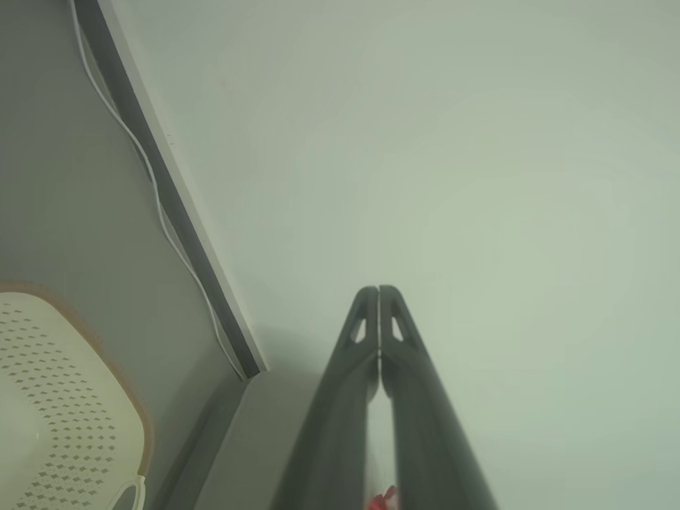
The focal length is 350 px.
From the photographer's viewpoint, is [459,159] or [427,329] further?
[427,329]

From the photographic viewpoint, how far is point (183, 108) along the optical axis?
67.2 centimetres

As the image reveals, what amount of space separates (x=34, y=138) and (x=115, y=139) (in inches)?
5.92

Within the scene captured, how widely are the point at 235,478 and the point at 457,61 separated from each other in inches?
31.39

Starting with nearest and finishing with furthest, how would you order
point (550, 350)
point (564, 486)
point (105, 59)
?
point (105, 59)
point (550, 350)
point (564, 486)

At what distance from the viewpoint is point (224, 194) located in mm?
745

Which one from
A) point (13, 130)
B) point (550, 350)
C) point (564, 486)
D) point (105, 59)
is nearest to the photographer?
point (13, 130)

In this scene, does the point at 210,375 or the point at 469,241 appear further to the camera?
the point at 210,375

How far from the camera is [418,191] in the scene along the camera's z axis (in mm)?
655

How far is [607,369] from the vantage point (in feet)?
2.515

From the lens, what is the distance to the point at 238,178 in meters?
0.720

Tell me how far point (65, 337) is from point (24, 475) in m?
0.215

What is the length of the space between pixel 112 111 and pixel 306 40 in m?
0.378

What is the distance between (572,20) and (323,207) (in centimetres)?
51.6

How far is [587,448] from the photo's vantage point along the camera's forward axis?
919mm

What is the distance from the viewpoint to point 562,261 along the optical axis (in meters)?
0.663

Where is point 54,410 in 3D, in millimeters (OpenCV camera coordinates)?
(-364, 199, 460)

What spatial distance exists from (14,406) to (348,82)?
649 mm

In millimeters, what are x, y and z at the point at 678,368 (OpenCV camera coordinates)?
(834, 280, 715)

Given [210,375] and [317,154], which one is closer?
[317,154]

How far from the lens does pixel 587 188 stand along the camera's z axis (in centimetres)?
58.3

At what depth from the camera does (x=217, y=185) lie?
736 mm

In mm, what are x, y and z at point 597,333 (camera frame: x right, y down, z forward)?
(608, 186, 729)
